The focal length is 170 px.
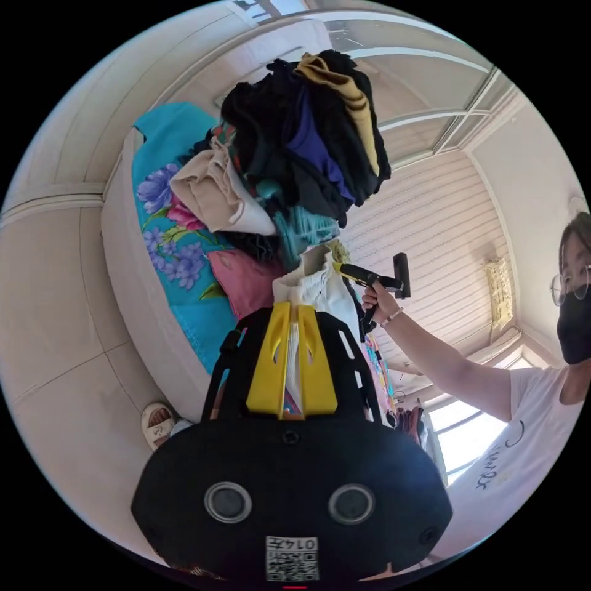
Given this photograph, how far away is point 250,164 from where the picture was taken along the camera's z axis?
163 mm
